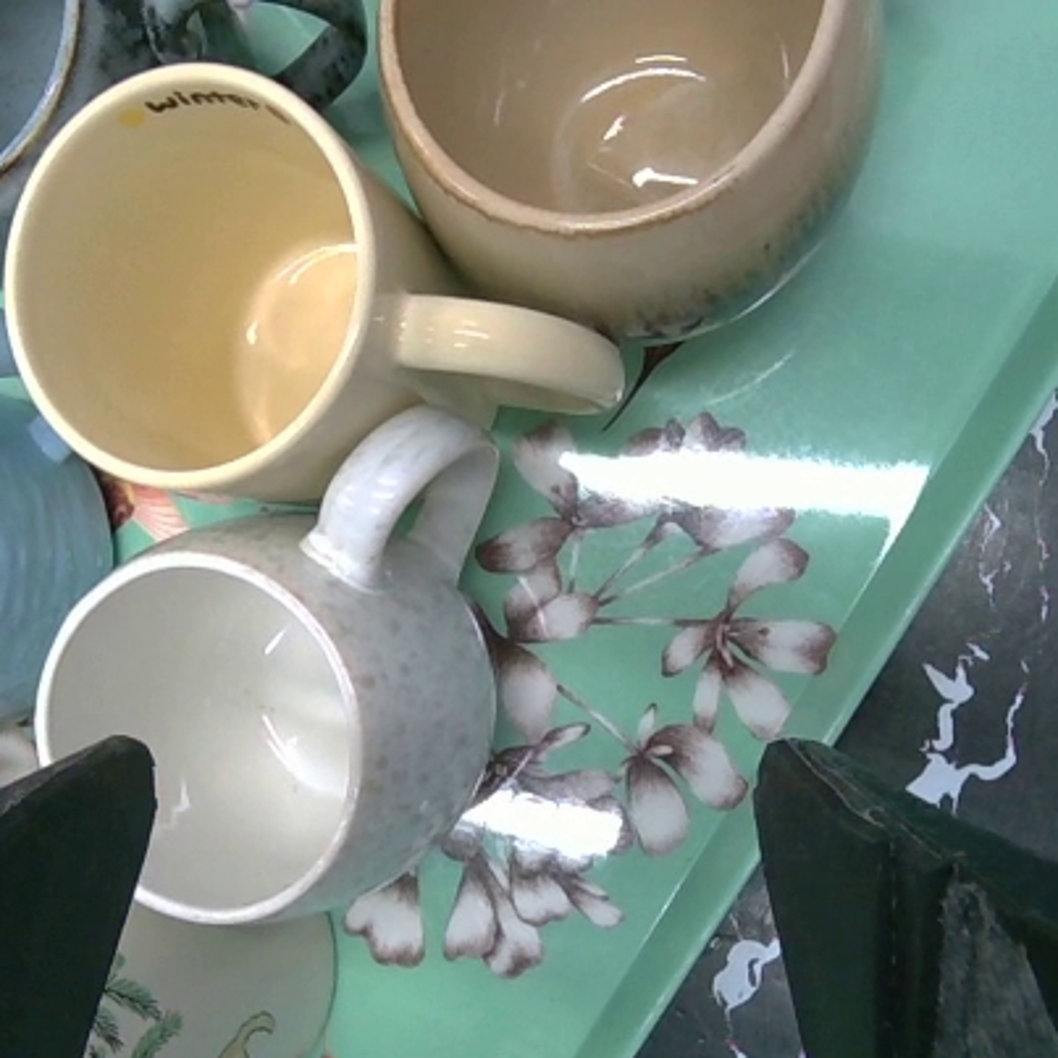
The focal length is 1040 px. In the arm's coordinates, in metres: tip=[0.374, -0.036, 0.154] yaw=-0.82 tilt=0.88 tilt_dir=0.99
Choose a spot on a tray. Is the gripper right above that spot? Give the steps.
Tray: at (878, 395)
Where the gripper would land: (606, 687)
Offset right in the image ≈ 0.068 m
Offset up in the image ≈ 0.075 m
Image right, in the arm's axes = (cos(yaw), sin(yaw)) = (cos(-0.82), sin(-0.82)) = (0.682, -0.731)
Image up, in the arm's axes = (-sin(yaw), cos(yaw)) = (0.731, 0.682)
Move = offset right × image right + offset up × image up = 0.068 × (0.682, -0.731) + 0.075 × (0.731, 0.682) = (0.101, 0.001) m
Target = tip + move = (0.374, -0.036) + (0.101, 0.001) = (0.475, -0.035) m
Length of the move = √(0.101² + 0.001²) = 0.101 m
Lined up (within 0.02 m)? 0.101 ≥ 0.02, so no
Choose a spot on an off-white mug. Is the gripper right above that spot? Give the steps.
Off-white mug: at (292, 657)
Where the gripper would land: (606, 687)
Offset right in the image ≈ -0.087 m
Offset up in the image ≈ 0.008 m
Image right, in the arm's axes = (cos(yaw), sin(yaw)) = (cos(-0.82), sin(-0.82)) = (0.682, -0.731)
Image up, in the arm's axes = (-sin(yaw), cos(yaw)) = (0.731, 0.682)
Move = offset right × image right + offset up × image up = -0.087 × (0.682, -0.731) + 0.008 × (0.731, 0.682) = (-0.053, 0.069) m
Target = tip + move = (0.374, -0.036) + (-0.053, 0.069) = (0.321, 0.033) m
Length of the move = √((-0.053)² + 0.069²) = 0.087 m
Lined up (within 0.02 m)? 0.087 ≥ 0.02, so no
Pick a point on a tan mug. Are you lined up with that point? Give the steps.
Tan mug: at (229, 303)
Where the gripper would land: (606, 687)
Offset right in the image ≈ -0.095 m
Offset up in the image ≈ 0.101 m
Image right, in the arm's axes = (cos(yaw), sin(yaw)) = (cos(-0.82), sin(-0.82)) = (0.682, -0.731)
Image up, in the arm's axes = (-sin(yaw), cos(yaw)) = (0.731, 0.682)
Move = offset right × image right + offset up × image up = -0.095 × (0.682, -0.731) + 0.101 × (0.731, 0.682) = (0.009, 0.138) m
Target = tip + move = (0.374, -0.036) + (0.009, 0.138) = (0.383, 0.102) m
Length of the move = √(0.009² + 0.138²) = 0.138 m
Lined up (within 0.02 m)? 0.138 ≥ 0.02, so no
